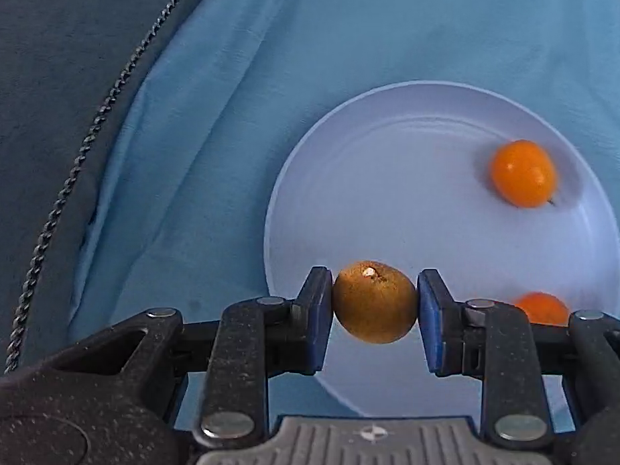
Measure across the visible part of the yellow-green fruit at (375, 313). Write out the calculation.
Physical span ≈ 2.2 cm
Edges: (375, 262), (375, 343)
Apparent span = 343 − 262 = 81 px
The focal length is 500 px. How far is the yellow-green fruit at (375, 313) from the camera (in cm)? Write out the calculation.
Distance from the camera = focal length × physical span / apparent span = 500 × 2.2 / 81 = 13.6 cm
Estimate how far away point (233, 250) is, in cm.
24.0
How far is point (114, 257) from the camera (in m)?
0.23
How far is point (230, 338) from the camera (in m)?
0.08
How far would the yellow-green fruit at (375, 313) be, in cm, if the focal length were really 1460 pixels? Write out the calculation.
Distance from the camera = focal length × physical span / apparent span = 1460 × 2.2 / 81 = 39.7 cm
